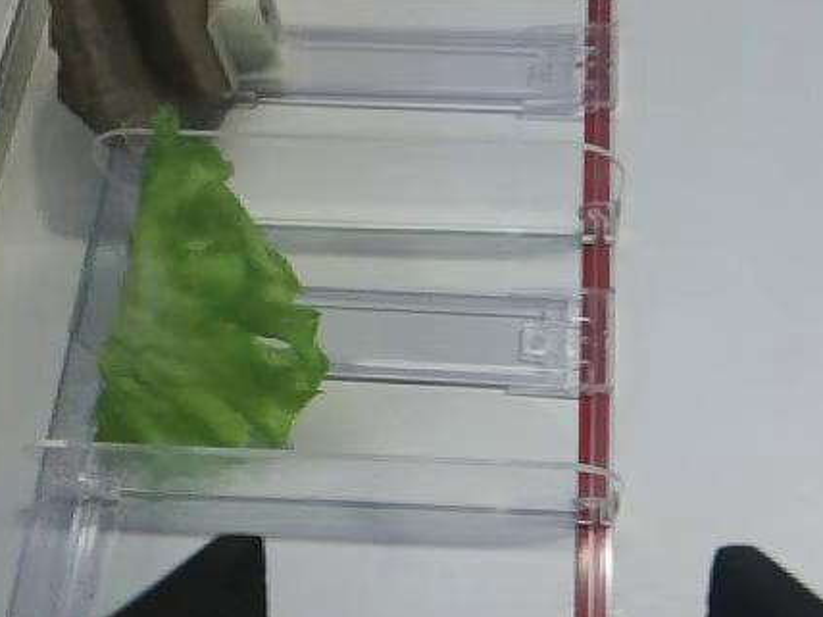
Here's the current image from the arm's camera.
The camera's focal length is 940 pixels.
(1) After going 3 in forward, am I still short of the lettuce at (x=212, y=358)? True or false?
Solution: true
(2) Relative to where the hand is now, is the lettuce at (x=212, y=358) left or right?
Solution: left
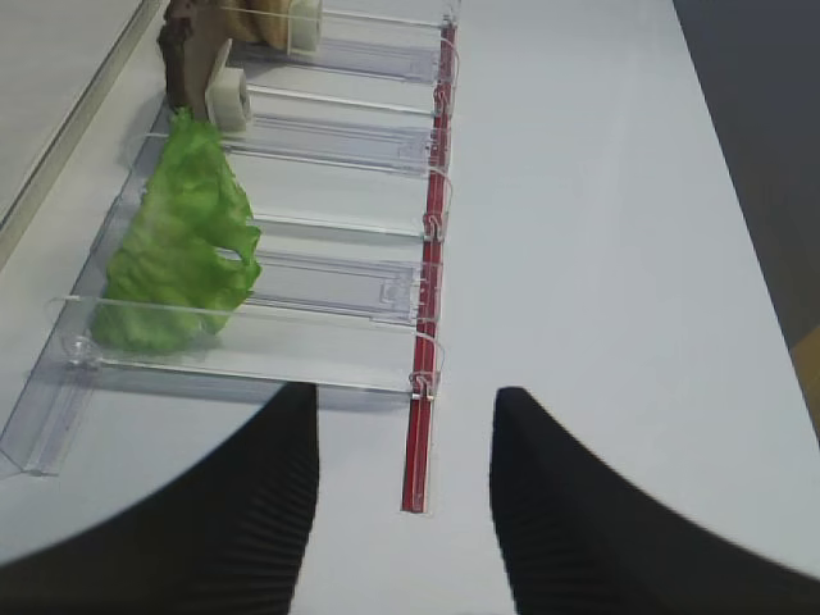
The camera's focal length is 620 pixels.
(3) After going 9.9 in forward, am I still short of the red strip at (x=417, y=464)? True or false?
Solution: false
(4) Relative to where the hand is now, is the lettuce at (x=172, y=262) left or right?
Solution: left
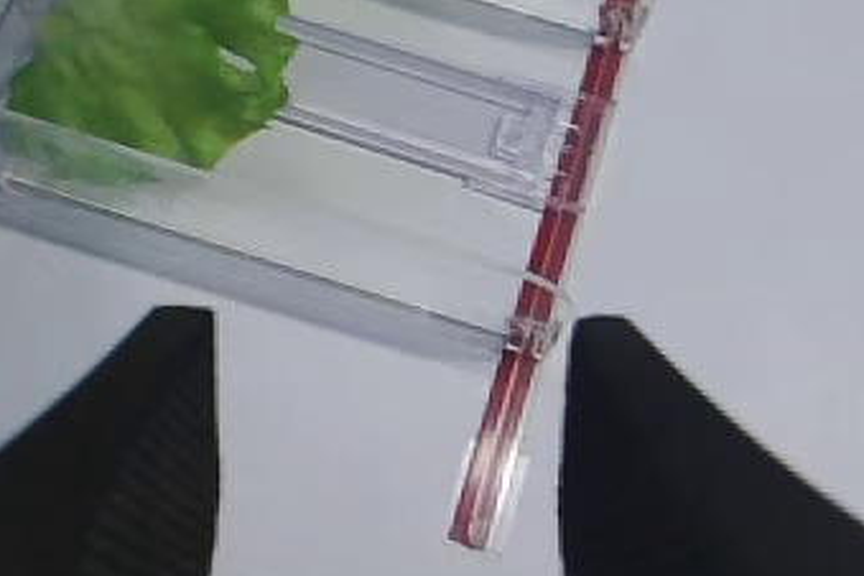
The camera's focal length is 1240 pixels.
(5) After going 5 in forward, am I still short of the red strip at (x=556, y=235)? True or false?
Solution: true
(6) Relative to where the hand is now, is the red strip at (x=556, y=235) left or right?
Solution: right
